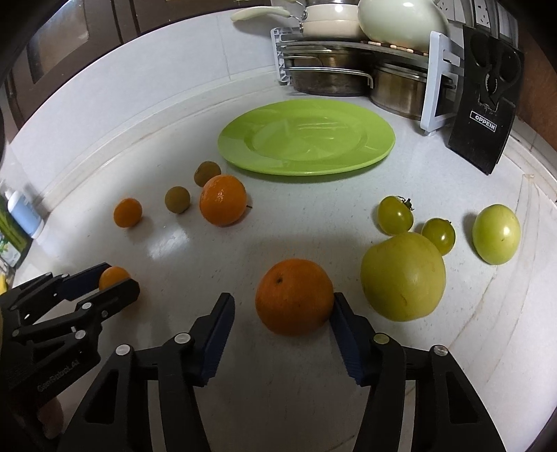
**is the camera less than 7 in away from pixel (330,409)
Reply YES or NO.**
YES

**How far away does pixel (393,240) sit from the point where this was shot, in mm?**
100

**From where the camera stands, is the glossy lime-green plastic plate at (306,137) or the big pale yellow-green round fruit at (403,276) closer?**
big pale yellow-green round fruit

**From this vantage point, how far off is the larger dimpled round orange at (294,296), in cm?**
9.7

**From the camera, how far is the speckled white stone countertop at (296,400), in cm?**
9.4

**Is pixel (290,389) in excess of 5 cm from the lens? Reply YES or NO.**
YES

